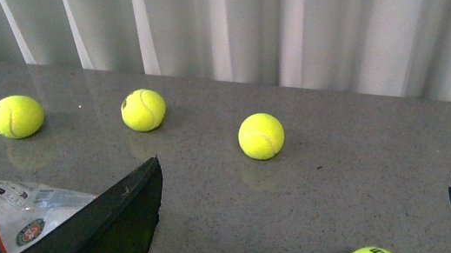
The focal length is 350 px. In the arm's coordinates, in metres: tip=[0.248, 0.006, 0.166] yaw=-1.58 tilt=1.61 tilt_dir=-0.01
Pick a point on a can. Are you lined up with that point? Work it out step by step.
Can: at (29, 213)
Spot straight below the gripper: below the image
Gap right in the image ≈ -0.256 m
Gap up in the image ≈ 0.167 m
Image right, in the arm's axes = (cos(yaw), sin(yaw)) = (cos(-1.58), sin(-1.58)) = (-0.009, -1.000)
Image up, in the arm's axes = (-sin(yaw), cos(yaw)) = (1.000, -0.009)
Move = gap right × image right + gap up × image up = -0.256 × (-0.009, -1.000) + 0.167 × (1.000, -0.009) = (0.169, 0.254) m
Target = tip + move = (0.248, 0.006) + (0.169, 0.254) = (0.417, 0.260) m
Distance to move = √(0.169² + 0.254²) = 0.305 m
Lined up (within 0.02 m)? 0.305 ≥ 0.02, so no
